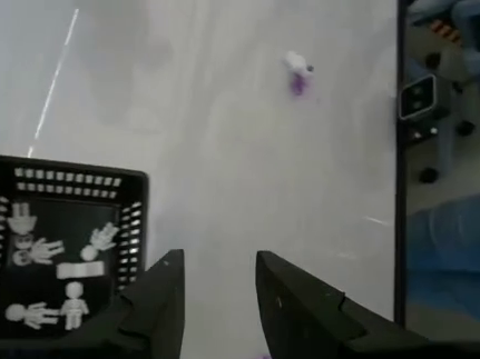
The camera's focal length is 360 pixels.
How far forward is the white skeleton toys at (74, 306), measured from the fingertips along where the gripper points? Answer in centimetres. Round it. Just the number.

13

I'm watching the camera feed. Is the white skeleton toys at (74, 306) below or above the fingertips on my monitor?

below

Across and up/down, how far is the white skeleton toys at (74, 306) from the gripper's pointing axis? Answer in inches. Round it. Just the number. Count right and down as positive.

-4, 4

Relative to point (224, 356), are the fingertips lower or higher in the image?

higher

